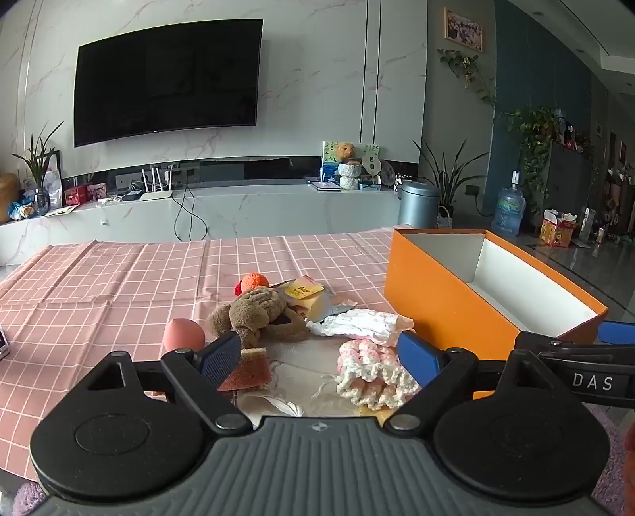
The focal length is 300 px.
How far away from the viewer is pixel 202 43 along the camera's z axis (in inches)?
49.35

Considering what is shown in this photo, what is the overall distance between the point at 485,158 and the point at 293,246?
231.8 cm

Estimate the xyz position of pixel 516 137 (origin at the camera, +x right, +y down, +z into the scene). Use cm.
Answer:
(182.4, -118.6, 211.3)

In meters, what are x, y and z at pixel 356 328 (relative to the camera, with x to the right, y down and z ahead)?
(0.041, 0.070, 0.324)

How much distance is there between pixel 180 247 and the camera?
0.640 m

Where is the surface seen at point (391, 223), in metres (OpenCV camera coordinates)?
(0.477, -0.279, 1.907)

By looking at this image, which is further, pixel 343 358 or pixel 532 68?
pixel 532 68

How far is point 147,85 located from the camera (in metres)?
1.281

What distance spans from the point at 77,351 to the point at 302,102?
1.802 m

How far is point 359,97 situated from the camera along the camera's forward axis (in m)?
1.734

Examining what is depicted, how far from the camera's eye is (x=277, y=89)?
62.77 inches

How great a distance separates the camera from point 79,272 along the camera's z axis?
49.9 cm

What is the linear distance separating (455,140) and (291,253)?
205.3 centimetres

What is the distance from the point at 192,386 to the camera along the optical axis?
0.074 metres

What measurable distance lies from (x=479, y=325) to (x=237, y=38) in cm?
182.7

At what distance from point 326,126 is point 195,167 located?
2.871 ft

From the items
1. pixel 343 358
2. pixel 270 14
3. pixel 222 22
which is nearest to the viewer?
pixel 343 358

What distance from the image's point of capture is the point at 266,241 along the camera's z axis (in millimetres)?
695

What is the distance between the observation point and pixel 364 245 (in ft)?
2.286

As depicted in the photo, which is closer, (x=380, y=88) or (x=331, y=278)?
(x=331, y=278)

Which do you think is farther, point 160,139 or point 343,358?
point 160,139

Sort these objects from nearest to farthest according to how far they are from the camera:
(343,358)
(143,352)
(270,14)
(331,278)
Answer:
(343,358), (143,352), (331,278), (270,14)

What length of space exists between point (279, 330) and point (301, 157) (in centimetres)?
168.4
